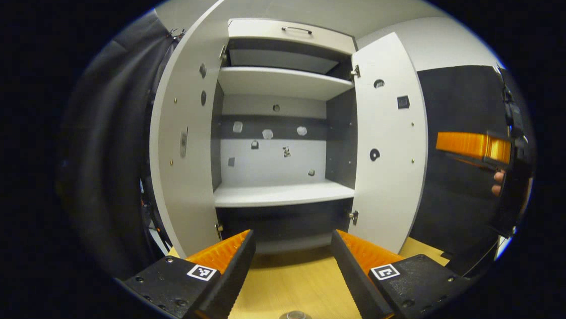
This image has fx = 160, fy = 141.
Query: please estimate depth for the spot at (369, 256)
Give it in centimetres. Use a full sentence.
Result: The spot at (369, 256) is at a depth of 8.4 centimetres.
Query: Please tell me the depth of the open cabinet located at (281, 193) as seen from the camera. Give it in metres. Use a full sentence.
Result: Measured from the camera, the open cabinet located at (281, 193) is 0.548 metres away.
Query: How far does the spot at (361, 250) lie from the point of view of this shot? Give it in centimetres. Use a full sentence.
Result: In camera coordinates, the spot at (361, 250) has a depth of 9.5 centimetres.
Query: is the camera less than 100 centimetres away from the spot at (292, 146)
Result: Yes.
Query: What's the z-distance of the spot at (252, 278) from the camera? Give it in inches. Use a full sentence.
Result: Along the camera's viewing axis, the spot at (252, 278) is 16.3 inches out.
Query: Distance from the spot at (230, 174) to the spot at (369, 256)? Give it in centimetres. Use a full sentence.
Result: The spot at (230, 174) lies at a distance from the spot at (369, 256) of about 64.3 centimetres.
